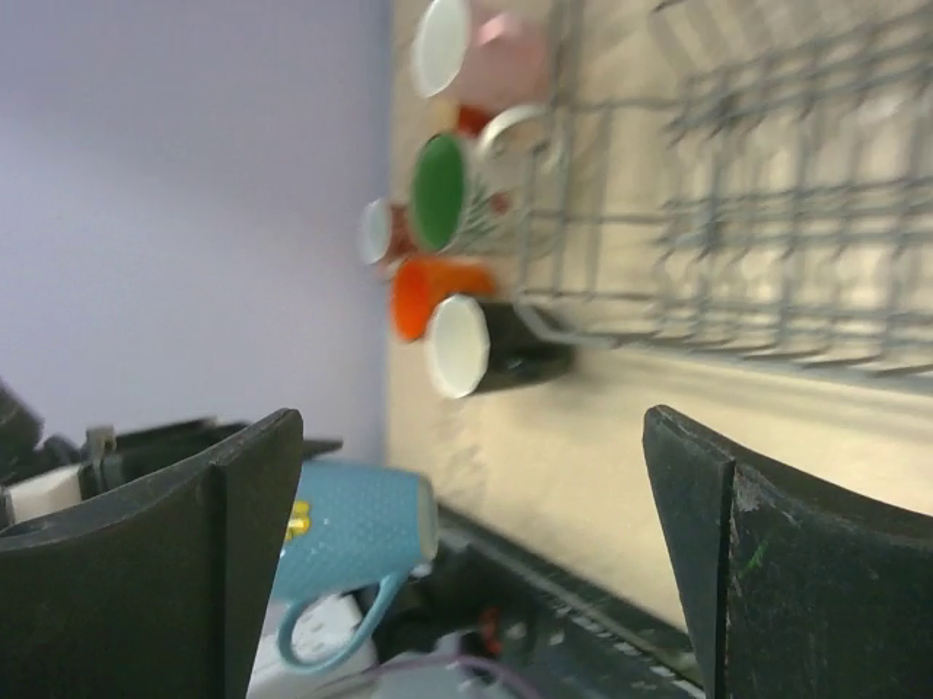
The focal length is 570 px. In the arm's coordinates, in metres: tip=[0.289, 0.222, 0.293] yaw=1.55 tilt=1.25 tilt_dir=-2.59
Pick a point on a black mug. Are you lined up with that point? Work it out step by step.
Black mug: pixel (489, 347)
Where the gripper would land if lowered vertically: right of the image
Error right in the image ≈ -0.244 m
Error up in the image ≈ 0.033 m
Image right, in the arm's axes = (cos(yaw), sin(yaw)) = (cos(1.55), sin(1.55)) = (0.021, 1.000)
Image up, in the arm's axes = (-sin(yaw), cos(yaw)) = (-1.000, 0.021)
Move = error right · image right + error up · image up = -0.244 · (0.021, 1.000) + 0.033 · (-1.000, 0.021) = (-0.038, -0.243) m
Goal = tip + move = (0.289, 0.222) + (-0.038, -0.243) = (0.251, -0.021) m
Distance to move = √((-0.038)² + (-0.243)²) = 0.246 m
Lined up (within 0.02 m)? 0.246 ≥ 0.02, so no
